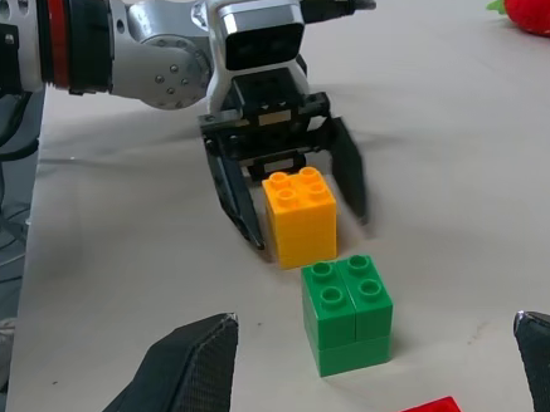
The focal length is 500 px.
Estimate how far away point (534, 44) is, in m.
0.49
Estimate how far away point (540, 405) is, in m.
0.09
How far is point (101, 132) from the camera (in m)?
0.37
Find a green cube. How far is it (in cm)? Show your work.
Location: (370, 299)
Edge pixels: (357, 255), (378, 337)
Apparent size = √((378 − 357)² + (337 − 255)²) = 85 px
Physical size ≈ 3.5 cm
Distance = focal length × physical size ÷ apparent size = 500 × 3.5 ÷ 85 = 20.6 cm
